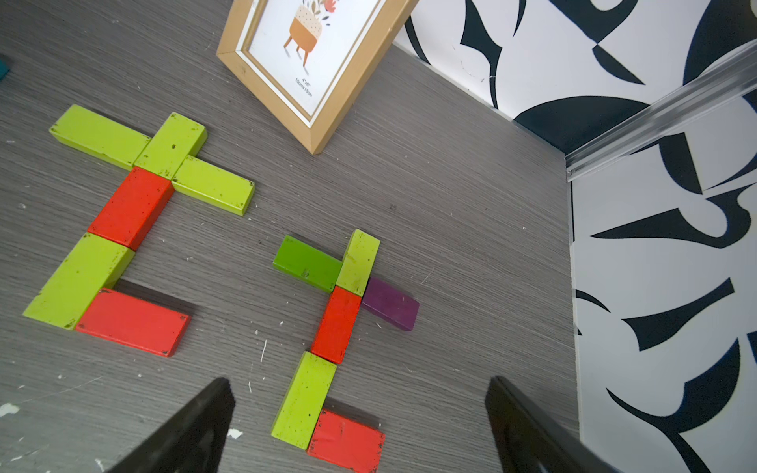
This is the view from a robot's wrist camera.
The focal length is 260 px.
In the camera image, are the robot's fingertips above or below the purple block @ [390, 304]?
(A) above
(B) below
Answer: (B)
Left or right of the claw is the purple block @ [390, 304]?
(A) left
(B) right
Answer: (B)
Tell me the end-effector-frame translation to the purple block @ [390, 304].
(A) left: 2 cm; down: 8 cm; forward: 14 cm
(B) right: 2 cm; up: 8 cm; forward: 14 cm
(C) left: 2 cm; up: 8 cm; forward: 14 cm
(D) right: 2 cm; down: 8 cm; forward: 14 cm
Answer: (D)
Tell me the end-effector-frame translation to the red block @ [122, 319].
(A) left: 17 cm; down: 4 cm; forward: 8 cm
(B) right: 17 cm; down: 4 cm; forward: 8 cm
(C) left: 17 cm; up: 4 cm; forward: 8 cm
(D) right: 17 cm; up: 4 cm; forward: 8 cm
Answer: (A)
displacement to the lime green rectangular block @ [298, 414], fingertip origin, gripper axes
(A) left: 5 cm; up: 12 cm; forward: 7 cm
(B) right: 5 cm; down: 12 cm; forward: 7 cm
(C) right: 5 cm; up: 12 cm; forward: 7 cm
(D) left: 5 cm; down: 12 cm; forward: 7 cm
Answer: (D)
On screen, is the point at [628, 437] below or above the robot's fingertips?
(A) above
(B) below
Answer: (B)
